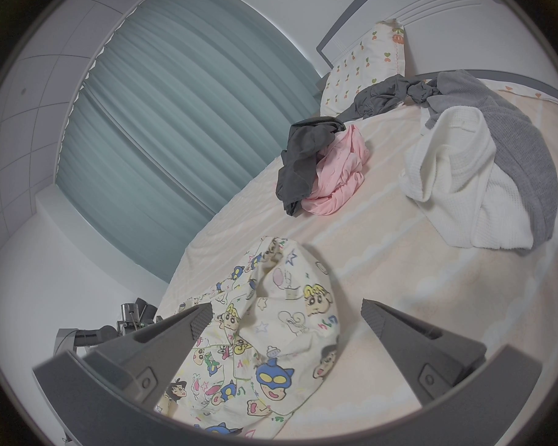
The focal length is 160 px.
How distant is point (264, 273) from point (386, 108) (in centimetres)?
61.8

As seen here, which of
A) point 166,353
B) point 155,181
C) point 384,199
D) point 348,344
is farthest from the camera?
point 155,181

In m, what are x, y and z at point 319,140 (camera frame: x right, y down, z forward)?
(0.073, -0.152, 0.267)

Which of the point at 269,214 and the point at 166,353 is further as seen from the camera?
the point at 269,214

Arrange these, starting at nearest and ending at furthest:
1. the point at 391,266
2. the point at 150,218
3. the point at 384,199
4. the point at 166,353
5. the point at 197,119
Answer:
the point at 166,353 < the point at 391,266 < the point at 384,199 < the point at 197,119 < the point at 150,218

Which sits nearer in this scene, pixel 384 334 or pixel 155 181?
pixel 384 334

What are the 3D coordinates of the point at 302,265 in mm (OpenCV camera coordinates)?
(31, 57, 206)

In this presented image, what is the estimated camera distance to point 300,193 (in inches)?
11.37

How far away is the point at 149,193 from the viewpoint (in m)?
1.443

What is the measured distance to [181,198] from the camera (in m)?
1.525

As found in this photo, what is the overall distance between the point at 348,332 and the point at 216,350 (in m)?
0.254

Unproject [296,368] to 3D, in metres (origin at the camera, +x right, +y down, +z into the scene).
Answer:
(0.016, 0.137, 0.116)

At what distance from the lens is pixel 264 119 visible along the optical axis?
1.242 m

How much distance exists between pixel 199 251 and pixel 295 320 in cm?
85.2

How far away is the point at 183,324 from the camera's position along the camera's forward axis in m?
0.061

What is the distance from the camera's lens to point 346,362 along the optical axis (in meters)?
0.116

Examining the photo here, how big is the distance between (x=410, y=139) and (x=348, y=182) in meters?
0.174

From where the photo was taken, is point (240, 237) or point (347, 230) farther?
point (240, 237)

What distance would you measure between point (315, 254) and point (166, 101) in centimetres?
176.3

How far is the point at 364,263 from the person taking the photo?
0.179 metres

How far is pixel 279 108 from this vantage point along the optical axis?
1230 millimetres

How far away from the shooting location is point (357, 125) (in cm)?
45.7

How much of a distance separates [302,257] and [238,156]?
1.405 metres
